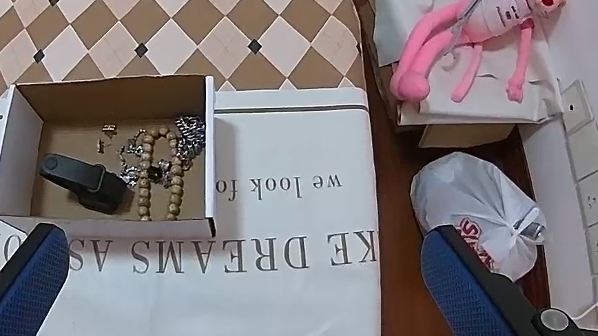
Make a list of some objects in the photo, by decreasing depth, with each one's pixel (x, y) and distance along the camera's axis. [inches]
- white plastic bag: [467, 193]; 27.7 in
- wooden bead bracelet: [148, 140]; 15.3 in
- silver chain jewelry: [191, 140]; 15.3 in
- black watch: [96, 189]; 12.9 in

